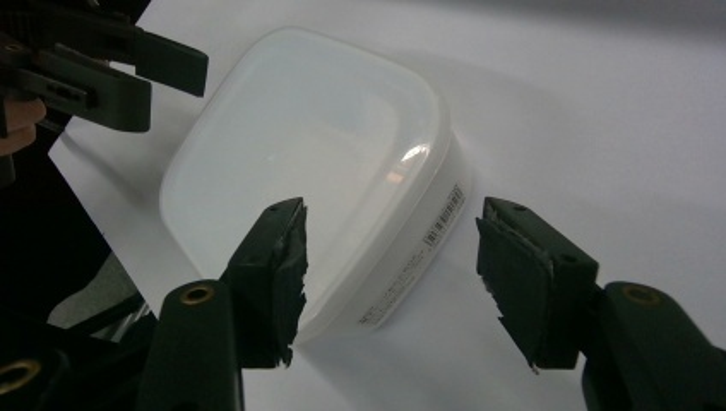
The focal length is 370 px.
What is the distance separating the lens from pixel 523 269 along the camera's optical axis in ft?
0.26

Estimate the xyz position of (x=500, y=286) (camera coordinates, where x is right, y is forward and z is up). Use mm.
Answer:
(34, 91, -20)

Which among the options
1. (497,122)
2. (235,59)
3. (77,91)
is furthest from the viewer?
(235,59)

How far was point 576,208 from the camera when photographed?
0.499ft

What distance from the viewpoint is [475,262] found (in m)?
0.17

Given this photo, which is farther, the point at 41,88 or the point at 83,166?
the point at 83,166

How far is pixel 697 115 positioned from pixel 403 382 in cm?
15.9

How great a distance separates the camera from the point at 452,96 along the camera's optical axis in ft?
0.64

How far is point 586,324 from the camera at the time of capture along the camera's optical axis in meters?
0.07

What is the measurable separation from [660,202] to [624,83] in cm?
5.5

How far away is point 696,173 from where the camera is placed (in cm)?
13.7

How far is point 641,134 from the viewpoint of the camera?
5.87 inches

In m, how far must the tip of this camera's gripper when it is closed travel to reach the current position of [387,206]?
0.01

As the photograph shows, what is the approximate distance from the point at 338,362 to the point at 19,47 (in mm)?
189

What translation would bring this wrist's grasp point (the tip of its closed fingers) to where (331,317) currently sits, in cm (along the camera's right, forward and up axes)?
(-1.9, 1.4, -3.2)

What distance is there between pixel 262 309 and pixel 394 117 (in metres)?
0.08

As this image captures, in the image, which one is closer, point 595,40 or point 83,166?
point 595,40

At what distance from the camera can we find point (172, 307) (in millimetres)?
67

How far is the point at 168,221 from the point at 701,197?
0.22 meters

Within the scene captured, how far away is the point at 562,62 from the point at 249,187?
6.08 inches

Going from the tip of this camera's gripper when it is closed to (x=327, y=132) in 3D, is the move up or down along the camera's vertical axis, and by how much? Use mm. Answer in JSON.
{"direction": "up", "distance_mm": 34}

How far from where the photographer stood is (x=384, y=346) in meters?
0.17

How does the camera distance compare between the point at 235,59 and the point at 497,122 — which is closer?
the point at 497,122

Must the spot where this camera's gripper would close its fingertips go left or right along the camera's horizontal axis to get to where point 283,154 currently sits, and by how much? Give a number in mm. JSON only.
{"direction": "left", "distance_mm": 41}

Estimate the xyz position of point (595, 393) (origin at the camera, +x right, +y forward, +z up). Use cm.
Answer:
(4.2, 6.6, -3.4)

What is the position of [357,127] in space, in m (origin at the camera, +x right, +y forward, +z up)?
(-0.002, 0.136, 0.028)

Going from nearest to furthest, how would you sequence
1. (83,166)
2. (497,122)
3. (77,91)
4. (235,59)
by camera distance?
1. (77,91)
2. (497,122)
3. (235,59)
4. (83,166)
